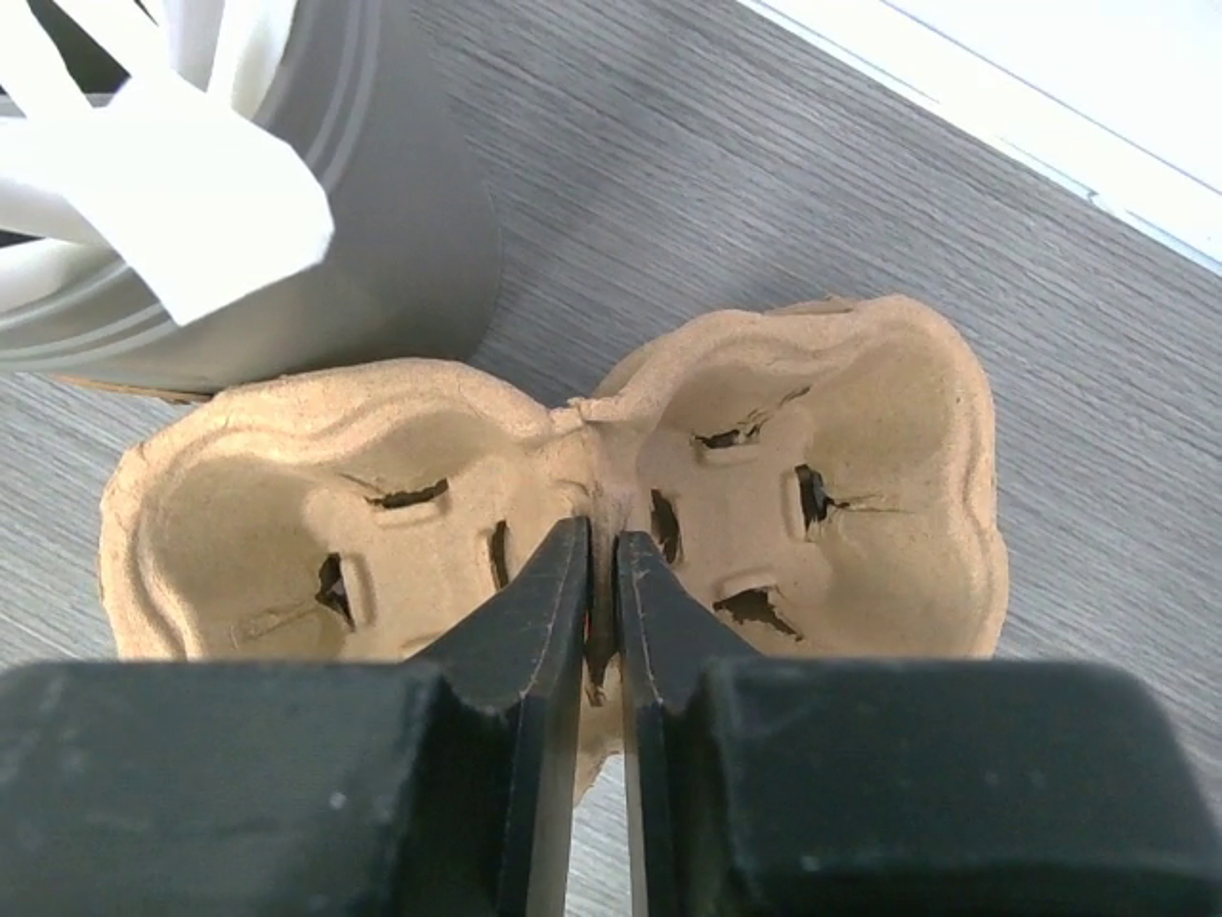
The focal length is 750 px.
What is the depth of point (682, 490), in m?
0.19
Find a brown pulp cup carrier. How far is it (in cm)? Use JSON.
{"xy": [799, 449], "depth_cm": 19.6}
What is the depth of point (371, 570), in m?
0.19
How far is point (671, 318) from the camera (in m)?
0.25
